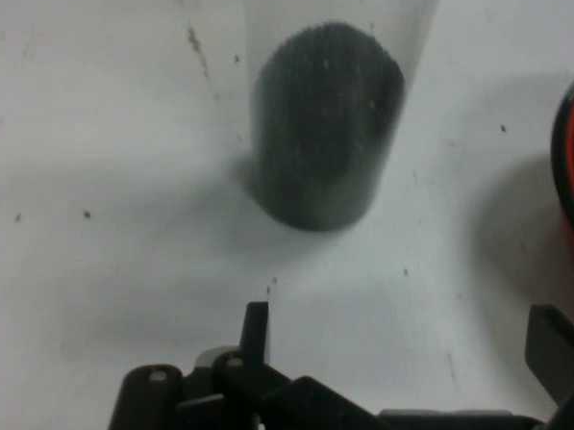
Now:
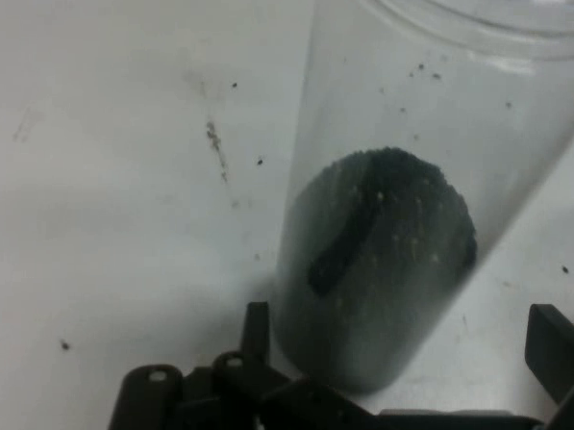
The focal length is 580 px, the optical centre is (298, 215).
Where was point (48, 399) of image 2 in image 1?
[79, 255]
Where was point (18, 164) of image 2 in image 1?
[27, 75]
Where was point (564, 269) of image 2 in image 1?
[502, 128]
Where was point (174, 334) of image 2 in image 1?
[175, 201]
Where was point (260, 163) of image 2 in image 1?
[236, 60]
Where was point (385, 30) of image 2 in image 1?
out of view
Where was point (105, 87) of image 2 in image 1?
[93, 4]
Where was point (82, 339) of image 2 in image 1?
[100, 209]
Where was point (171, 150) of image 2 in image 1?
[158, 55]
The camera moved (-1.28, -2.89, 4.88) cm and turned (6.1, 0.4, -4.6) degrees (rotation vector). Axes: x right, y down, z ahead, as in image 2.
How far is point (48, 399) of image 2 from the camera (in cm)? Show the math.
In image 1: (79, 255)
Lens distortion: small
Corrected for the turn = (79, 255) rotated by (-6.1, -0.4, 4.6) degrees = (67, 300)
Disparity in y = 300 - 399 = -99 px
Pixels from centre = 300 - 215 = 85 px
Depth = (focal length * move down - pixels from centre * move ahead) / disparity = (580 * (-2.89) - 85 * 4.88) / (-99) = (-1676.2 - 414.8) / (-99) = -2091 / (-99) = 21.1 cm
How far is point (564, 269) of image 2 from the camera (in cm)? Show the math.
In image 1: (502, 128)
Lens distortion: small
Corrected for the turn = (502, 128) rotated by (-6.1, -0.4, 4.6) degrees = (499, 207)
Disparity in x = 499 - 564 = -65 px
Pixels from centre = 499 - 298 = 201 px
Depth = (focal length * move right - pixels from centre * move ahead) / disparity = (580 * (-1.28) - 201 * 4.88) / (-65) = (-742.4 - 980.88) / (-65) = -1723.28 / (-65) = 26.5 cm
